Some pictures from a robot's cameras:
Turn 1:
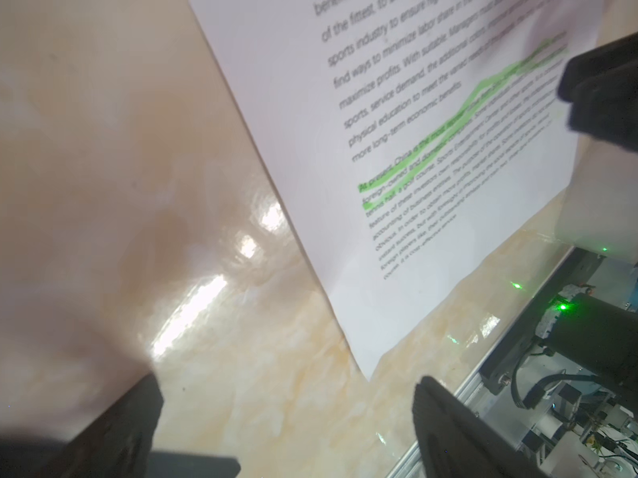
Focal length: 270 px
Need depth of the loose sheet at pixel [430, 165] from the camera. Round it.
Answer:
Around 13 cm
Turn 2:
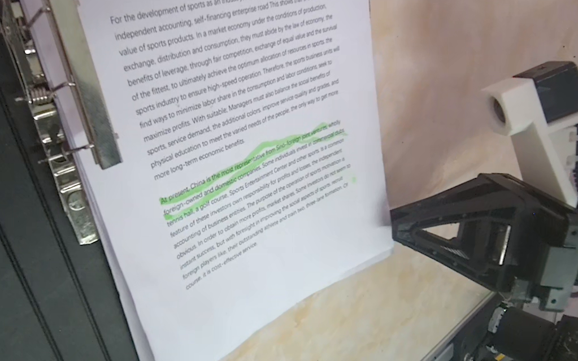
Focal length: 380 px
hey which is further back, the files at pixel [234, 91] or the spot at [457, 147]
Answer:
The spot at [457, 147]
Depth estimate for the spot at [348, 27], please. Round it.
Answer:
Around 27 cm
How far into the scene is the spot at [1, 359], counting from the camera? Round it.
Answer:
Around 15 cm
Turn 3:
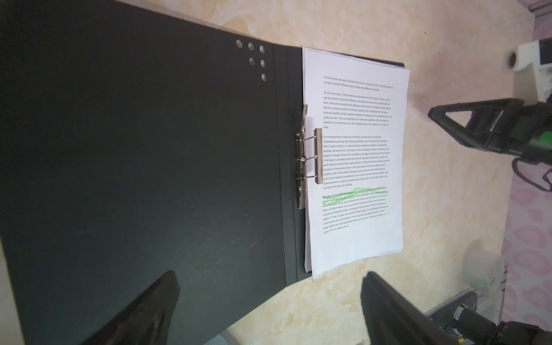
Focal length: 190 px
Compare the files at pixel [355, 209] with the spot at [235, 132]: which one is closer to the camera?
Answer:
The spot at [235, 132]
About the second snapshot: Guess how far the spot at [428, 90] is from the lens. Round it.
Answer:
Around 36 cm
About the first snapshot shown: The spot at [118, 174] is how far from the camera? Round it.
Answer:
Around 6 cm
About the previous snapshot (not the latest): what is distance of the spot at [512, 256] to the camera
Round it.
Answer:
Around 28 cm
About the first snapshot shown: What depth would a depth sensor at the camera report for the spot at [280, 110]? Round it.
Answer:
Around 8 cm
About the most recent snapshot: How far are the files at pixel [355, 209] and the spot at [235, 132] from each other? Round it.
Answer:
Around 23 cm
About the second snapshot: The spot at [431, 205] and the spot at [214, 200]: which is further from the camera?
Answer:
The spot at [431, 205]
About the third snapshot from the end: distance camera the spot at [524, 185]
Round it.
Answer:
Around 19 cm
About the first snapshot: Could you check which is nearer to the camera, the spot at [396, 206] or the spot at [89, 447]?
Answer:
The spot at [89, 447]
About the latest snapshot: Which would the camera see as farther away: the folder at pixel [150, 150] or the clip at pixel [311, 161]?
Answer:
The clip
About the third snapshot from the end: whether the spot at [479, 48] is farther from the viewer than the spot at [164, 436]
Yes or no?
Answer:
Yes
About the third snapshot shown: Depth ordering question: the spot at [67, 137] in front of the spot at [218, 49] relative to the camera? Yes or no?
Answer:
Yes
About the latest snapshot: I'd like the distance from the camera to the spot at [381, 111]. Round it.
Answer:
Around 32 cm
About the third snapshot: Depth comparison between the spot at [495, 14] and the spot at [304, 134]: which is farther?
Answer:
The spot at [495, 14]
